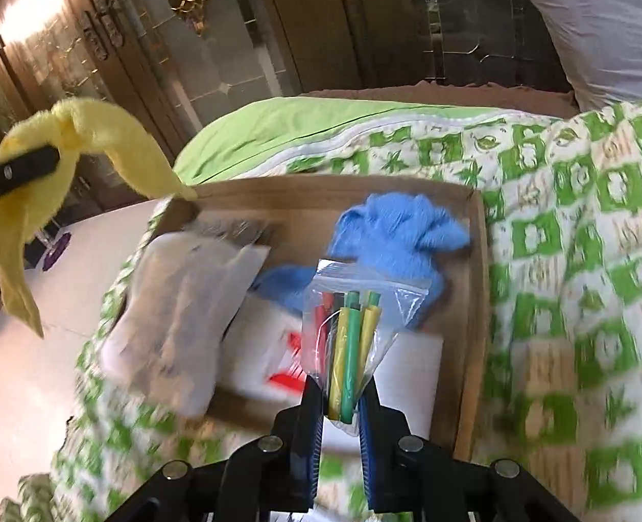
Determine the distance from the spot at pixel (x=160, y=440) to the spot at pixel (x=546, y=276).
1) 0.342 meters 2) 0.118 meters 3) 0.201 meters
1
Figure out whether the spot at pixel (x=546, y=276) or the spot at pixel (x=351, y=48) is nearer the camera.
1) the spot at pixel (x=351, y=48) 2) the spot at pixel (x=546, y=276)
2
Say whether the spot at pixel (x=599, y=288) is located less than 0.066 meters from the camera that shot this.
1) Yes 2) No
2
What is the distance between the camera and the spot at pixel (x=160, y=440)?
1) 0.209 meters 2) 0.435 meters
1
